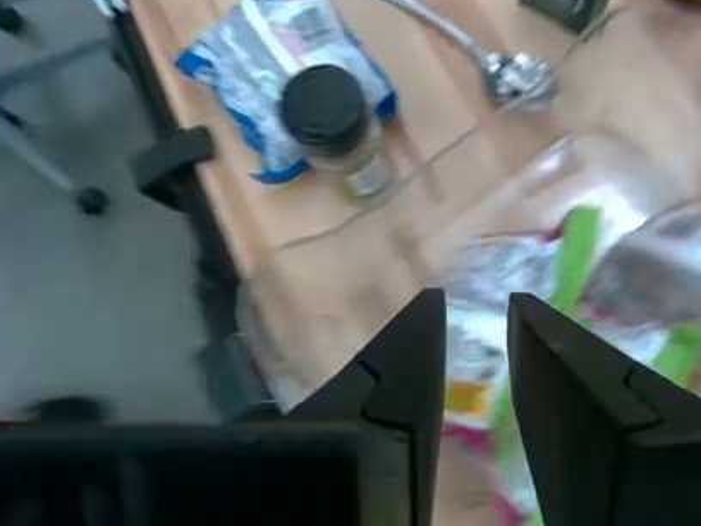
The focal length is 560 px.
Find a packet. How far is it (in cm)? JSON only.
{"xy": [279, 35], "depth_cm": 34.8}
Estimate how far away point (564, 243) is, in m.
0.240
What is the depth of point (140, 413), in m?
1.167
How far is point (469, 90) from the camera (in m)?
0.386
